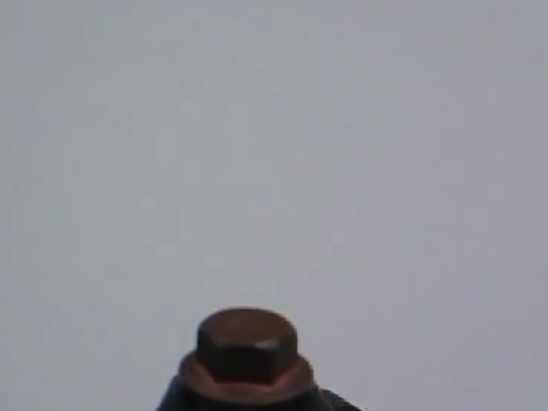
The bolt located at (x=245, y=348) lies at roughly 10.5 cm from the camera.
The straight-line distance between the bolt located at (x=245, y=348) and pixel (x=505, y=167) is 52.6 cm.
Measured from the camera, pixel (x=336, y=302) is 58.8 cm away.
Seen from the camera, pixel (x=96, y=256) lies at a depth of 56.2 cm.
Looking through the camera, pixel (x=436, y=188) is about 58.9 cm away.
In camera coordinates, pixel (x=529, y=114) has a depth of 59.3 cm.
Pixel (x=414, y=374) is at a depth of 60.1 cm.
